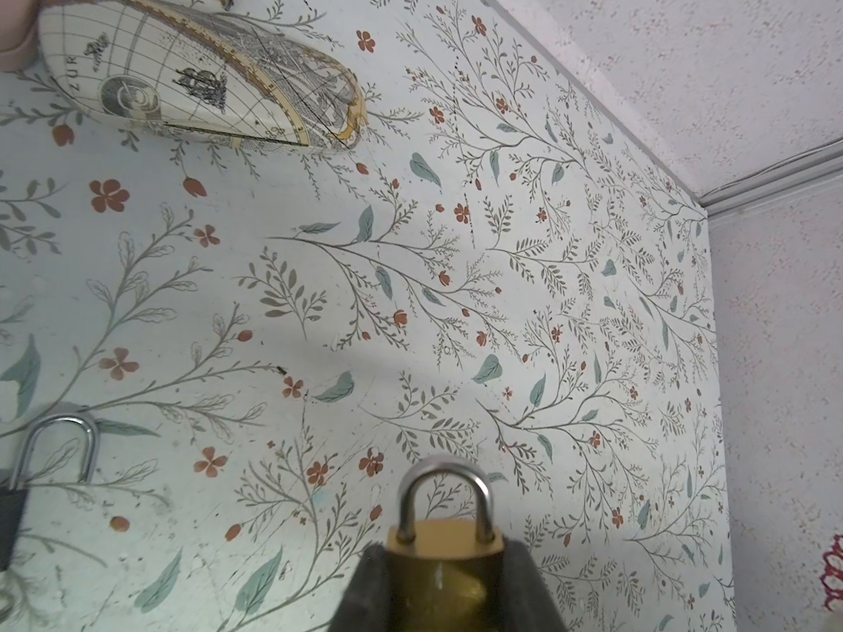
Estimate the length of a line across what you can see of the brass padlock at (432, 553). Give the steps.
Real size ≈ 2.3 cm
Endpoints: (387, 550), (501, 559)
Apparent size = √((501 - 387)² + (559 - 550)²) = 114 px
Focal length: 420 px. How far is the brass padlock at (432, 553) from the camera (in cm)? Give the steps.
Depth = focal length · real size / apparent size = 420 · 2.3 / 114 = 8.5 cm
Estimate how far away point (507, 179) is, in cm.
40.1
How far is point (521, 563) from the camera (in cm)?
8.3
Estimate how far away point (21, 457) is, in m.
0.178
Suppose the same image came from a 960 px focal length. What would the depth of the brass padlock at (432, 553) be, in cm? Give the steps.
Depth = focal length · real size / apparent size = 960 · 2.3 / 114 = 19.4 cm
